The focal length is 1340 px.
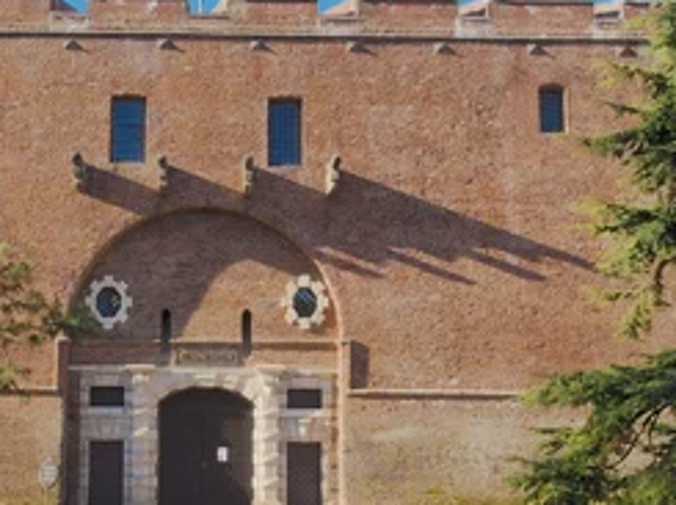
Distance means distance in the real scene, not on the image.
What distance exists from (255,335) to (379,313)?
268 cm

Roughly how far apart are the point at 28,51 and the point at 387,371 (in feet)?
34.1

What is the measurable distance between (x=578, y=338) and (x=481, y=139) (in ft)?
15.5

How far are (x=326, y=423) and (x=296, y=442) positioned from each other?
769mm

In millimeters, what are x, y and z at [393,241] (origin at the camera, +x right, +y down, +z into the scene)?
(1158, -234, 28819)

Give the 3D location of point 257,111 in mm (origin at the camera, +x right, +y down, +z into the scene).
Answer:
(-1747, -3055, 28998)

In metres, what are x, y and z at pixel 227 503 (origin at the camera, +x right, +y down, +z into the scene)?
(-2.38, 5.42, 28.68)

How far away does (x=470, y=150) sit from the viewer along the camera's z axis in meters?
29.3

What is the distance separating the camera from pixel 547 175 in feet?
96.5

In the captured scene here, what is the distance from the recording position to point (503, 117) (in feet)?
97.1

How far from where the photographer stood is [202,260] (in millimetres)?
28633

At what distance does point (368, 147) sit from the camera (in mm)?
29053

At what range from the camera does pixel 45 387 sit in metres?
27.4

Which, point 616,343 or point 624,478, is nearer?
point 624,478

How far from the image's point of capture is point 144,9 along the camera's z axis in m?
29.2

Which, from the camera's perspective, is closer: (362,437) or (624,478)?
(624,478)

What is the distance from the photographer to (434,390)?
28.4 metres

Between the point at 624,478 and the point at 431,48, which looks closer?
the point at 624,478

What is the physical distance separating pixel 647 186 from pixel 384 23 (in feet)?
45.9

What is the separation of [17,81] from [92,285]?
4755 mm

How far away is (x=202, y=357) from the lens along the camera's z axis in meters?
28.3
